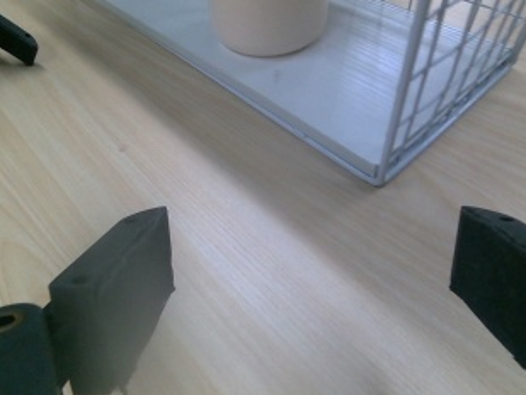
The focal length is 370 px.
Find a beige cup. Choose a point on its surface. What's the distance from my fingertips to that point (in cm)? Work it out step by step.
Where the fingertips would meet: pixel (307, 225), depth: about 11.2 cm
Beige cup: pixel (271, 22), depth: about 23.6 cm
Forward = object depth - fingertip depth = 23.6 - 11.2 = 12.4 cm
Right of the fingertips: about -1.3 cm
Down from the fingertips: about -12.2 cm
Straight-line distance = sqrt(forward^2 + right^2 + down^2) = sqrt(12.4^2 + (-1.3)^2 + (-12.2)^2) = 17.4 cm
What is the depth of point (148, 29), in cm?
30.0
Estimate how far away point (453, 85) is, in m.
0.23
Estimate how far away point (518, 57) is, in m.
0.25
